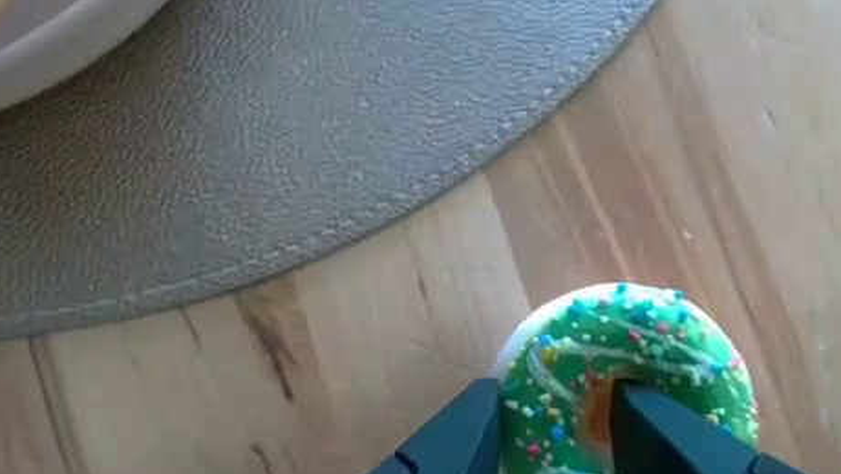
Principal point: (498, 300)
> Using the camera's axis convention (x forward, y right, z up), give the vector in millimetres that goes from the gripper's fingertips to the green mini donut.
(-10, 8, 13)
